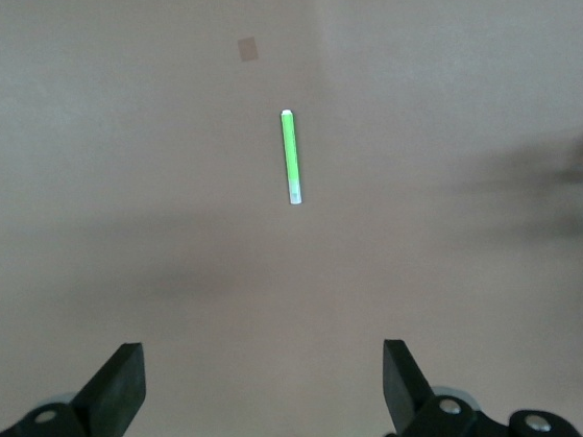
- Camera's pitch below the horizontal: 77°
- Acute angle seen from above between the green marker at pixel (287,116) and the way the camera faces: 8°
